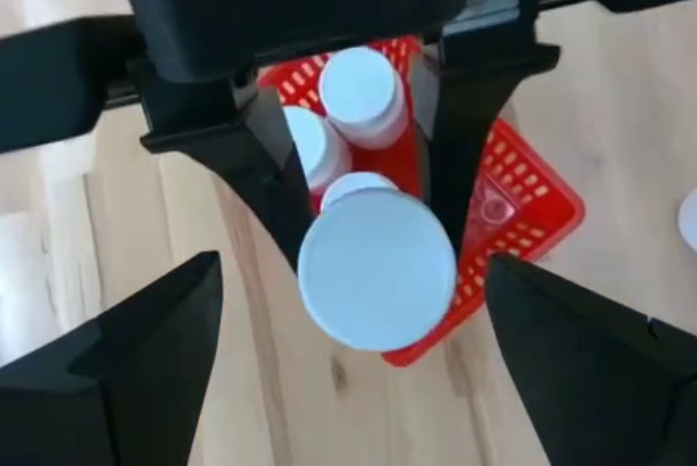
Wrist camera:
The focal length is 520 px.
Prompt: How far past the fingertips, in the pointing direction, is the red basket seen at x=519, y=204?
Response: about 14.7 centimetres

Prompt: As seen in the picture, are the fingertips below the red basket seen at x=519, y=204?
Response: yes

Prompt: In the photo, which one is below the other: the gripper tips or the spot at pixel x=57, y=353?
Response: the spot at pixel x=57, y=353

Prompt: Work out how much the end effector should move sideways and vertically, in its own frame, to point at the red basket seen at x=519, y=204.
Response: 9.7 centimetres to the right, then 4.4 centimetres down

